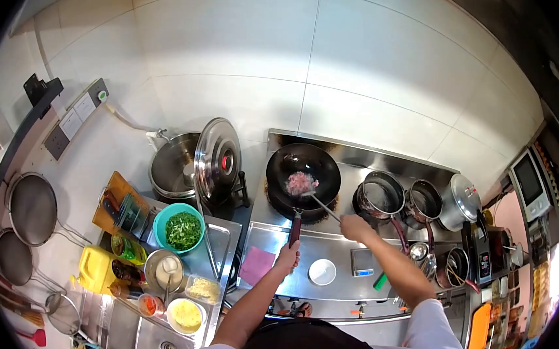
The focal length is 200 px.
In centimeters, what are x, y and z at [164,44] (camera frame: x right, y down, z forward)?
(-59.6, -67.4, 75.0)

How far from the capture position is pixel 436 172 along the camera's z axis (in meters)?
1.076

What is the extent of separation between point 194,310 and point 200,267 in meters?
0.192

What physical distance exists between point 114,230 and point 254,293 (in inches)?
22.92

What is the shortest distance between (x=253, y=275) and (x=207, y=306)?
239 mm

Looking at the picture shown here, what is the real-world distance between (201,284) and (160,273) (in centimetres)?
18.7

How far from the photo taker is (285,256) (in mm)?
587

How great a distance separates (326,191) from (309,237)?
8.68 inches

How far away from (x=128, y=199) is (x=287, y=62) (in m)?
0.884

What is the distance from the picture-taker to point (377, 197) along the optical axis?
0.952 m

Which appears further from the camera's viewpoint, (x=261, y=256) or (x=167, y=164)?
(x=167, y=164)

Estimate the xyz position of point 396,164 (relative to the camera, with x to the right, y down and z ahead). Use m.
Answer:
(0.748, -0.064, 1.129)

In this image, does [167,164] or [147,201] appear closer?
[147,201]

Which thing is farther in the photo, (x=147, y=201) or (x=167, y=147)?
(x=167, y=147)

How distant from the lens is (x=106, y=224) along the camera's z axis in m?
0.525

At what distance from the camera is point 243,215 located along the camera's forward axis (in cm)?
162.6

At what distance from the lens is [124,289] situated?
49.1 centimetres

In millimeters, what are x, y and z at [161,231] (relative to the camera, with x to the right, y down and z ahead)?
(-501, 240, 723)

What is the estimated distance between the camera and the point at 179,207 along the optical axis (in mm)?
781

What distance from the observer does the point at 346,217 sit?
554mm

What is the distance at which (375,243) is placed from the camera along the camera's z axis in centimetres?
43.9
